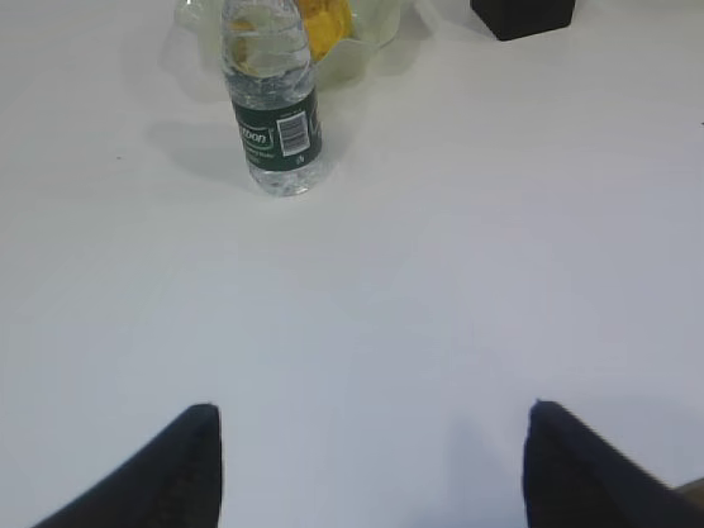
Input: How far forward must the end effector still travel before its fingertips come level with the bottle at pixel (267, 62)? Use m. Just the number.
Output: 0.310
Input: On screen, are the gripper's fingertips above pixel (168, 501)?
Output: yes
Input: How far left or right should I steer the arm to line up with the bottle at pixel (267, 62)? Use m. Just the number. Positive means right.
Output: -0.062
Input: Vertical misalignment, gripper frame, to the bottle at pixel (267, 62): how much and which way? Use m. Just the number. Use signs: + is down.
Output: -0.062
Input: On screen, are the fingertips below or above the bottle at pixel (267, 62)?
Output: below
